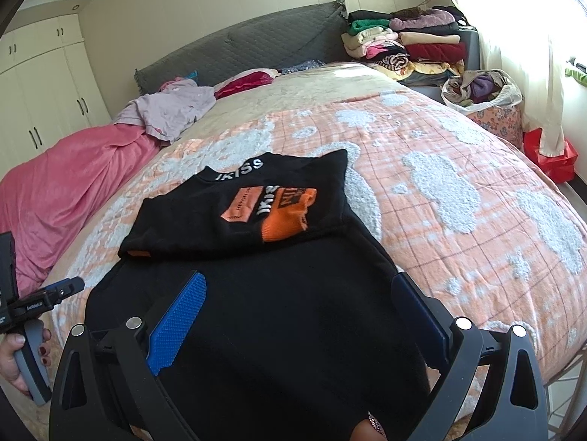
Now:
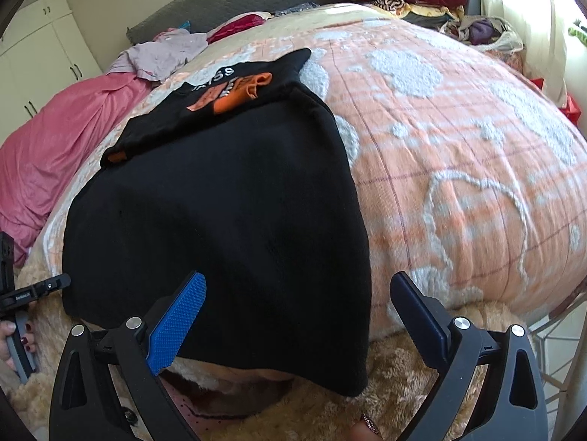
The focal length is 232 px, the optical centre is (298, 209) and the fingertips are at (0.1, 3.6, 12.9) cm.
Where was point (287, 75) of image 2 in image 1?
[337, 200]
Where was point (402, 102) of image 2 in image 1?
[452, 245]
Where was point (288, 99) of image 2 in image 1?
[346, 239]
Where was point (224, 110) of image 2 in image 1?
[274, 239]
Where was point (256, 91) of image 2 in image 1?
[306, 217]
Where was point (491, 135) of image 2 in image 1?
[521, 271]
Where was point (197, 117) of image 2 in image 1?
[243, 243]
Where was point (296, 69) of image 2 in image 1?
[342, 188]
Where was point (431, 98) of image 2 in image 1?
[474, 232]
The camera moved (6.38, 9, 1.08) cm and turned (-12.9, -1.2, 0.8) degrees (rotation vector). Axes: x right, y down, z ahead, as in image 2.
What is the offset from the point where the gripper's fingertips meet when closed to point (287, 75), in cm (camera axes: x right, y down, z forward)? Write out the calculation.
In image 1: (337, 200)
Lens distortion: too large to triangulate
Depth ≈ 24.3 cm
Right of the camera ≈ -1.4 cm
Down from the camera ≈ -16.0 cm
From the fingertips = (right, down, depth) − fingertips = (-1.4, -16.0, 24.3) − (0.1, 3.6, 12.9) = (-1.5, -19.6, 11.4) cm
If I closed now, would that point be between the fingertips? no
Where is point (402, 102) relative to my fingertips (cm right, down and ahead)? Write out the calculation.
In image 1: (452, 245)
Lens distortion: too large to triangulate
Depth ≈ 18.6 cm
Right of the camera ≈ 9.8 cm
Down from the camera ≈ -10.1 cm
From the fingertips = (right, down, depth) − fingertips = (9.8, -10.1, 18.6) − (0.1, 3.6, 12.9) = (9.7, -13.7, 5.7) cm
If I closed now, would that point be between the fingertips? no
